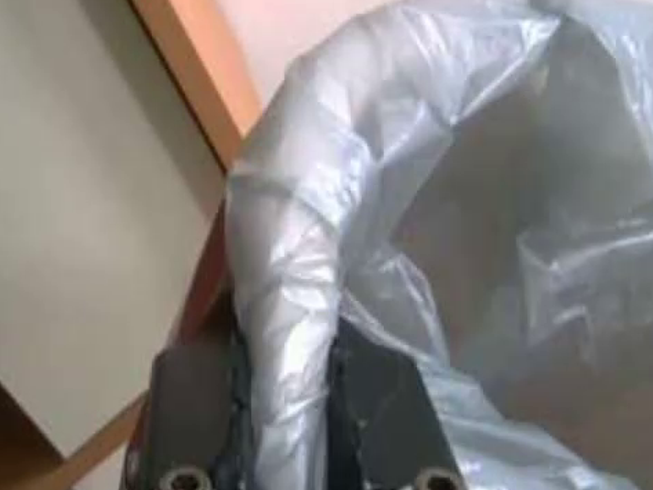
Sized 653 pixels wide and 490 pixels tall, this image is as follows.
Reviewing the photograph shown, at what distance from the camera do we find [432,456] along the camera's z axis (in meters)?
0.098

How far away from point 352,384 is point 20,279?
0.241 metres

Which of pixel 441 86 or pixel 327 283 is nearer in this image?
pixel 327 283

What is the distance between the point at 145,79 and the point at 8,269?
0.311 feet

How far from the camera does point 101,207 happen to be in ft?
0.969

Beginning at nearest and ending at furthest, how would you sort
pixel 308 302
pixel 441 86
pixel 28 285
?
pixel 308 302
pixel 441 86
pixel 28 285

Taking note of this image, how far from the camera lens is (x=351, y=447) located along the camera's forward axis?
3.83 inches

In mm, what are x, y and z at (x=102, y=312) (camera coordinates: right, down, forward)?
(-109, 24, 315)

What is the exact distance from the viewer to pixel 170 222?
1.005 ft

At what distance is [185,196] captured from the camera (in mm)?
303

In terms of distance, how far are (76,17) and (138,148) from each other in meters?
0.048

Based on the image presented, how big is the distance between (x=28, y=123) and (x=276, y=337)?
21.1 centimetres

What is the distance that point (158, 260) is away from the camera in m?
0.312

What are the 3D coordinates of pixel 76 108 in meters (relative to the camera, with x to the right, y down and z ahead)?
(-0.106, -0.044, 0.277)

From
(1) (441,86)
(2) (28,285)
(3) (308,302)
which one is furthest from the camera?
(2) (28,285)

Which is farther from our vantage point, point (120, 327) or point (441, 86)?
point (120, 327)

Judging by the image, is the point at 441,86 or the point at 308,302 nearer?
the point at 308,302

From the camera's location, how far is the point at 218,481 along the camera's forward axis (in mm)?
93

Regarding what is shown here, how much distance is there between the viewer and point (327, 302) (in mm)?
112

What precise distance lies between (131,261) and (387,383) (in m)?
0.224

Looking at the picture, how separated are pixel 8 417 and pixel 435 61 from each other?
39.2 cm

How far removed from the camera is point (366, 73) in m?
0.130

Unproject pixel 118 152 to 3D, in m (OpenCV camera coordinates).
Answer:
(-0.092, -0.031, 0.288)
